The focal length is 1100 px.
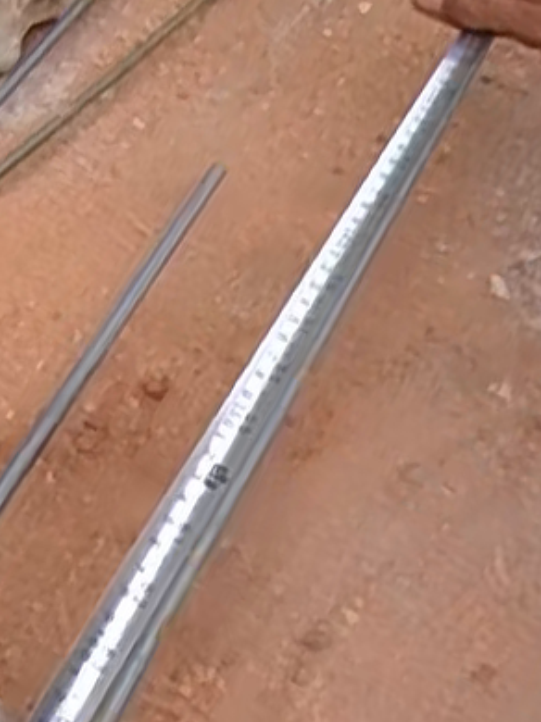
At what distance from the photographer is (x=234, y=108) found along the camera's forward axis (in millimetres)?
654

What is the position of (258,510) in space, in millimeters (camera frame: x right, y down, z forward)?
(-6, 66, 516)

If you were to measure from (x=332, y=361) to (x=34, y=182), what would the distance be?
0.625ft

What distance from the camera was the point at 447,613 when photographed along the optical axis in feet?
1.671

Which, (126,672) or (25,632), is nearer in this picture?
(126,672)

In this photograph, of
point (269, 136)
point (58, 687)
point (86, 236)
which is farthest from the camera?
point (269, 136)

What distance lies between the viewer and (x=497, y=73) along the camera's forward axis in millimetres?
681

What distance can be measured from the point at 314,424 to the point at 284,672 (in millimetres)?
113

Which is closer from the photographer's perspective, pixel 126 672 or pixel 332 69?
pixel 126 672

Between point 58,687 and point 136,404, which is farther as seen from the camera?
point 136,404

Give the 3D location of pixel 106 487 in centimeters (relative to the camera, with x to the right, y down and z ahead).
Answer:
(-7.5, 5.7, 51.2)

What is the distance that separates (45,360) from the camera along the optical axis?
53.4cm

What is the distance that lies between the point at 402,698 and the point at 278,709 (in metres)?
0.052

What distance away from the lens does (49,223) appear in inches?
22.72

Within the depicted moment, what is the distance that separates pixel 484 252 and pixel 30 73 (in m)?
0.282

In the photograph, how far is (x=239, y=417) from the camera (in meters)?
0.432

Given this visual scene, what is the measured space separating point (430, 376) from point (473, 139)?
0.544ft

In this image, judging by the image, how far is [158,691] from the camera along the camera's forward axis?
48.0 centimetres

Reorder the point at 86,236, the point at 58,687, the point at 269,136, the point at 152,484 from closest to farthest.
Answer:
the point at 58,687 < the point at 152,484 < the point at 86,236 < the point at 269,136

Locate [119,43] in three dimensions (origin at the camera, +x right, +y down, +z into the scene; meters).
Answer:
(-0.093, -0.197, 0.661)

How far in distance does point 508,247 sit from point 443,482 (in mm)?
147

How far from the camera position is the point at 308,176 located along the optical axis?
0.627 m

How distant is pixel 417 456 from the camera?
0.546 m
